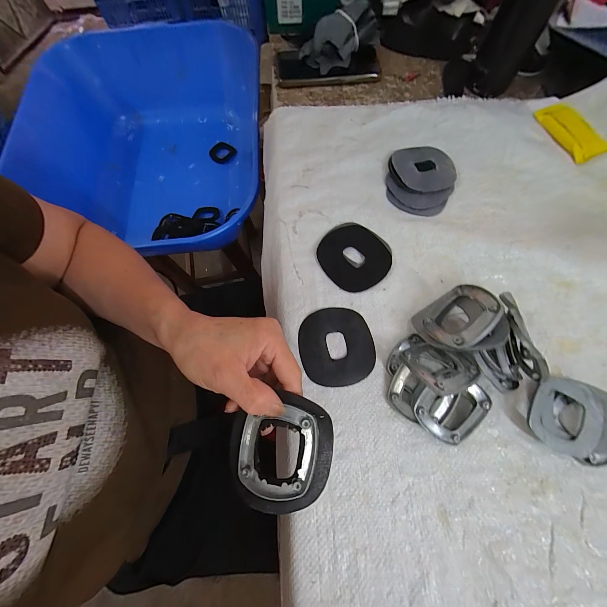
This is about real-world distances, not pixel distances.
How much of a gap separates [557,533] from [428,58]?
0.658 meters

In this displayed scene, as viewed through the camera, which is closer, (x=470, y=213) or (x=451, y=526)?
(x=451, y=526)

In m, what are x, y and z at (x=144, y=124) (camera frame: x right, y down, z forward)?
(-0.446, -0.502, 0.739)

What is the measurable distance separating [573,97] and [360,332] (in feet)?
1.608

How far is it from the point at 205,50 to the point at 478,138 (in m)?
0.702

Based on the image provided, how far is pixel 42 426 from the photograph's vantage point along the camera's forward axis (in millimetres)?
165

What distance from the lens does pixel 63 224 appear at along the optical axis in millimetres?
242

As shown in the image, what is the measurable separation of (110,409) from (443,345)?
0.986 feet

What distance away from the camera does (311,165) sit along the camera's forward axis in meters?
0.360

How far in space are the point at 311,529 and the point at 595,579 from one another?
23.1 centimetres

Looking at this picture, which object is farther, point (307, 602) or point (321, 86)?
point (321, 86)

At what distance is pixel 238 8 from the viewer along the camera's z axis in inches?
50.95

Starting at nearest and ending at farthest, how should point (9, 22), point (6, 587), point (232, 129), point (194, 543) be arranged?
point (6, 587) → point (194, 543) → point (232, 129) → point (9, 22)

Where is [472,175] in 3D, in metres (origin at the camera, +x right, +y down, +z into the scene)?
(0.230, -0.174, 0.358)

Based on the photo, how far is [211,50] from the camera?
0.658m

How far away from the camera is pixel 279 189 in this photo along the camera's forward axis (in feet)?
1.169

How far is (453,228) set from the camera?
0.320 m

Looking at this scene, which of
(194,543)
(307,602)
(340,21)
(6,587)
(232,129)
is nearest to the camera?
(6,587)

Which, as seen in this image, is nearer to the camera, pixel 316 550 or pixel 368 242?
pixel 316 550

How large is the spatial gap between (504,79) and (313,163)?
0.332m

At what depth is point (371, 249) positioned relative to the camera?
1.036ft

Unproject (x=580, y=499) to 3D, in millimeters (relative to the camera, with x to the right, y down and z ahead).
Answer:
(242, 172, 230)

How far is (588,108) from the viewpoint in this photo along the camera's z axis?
388 millimetres
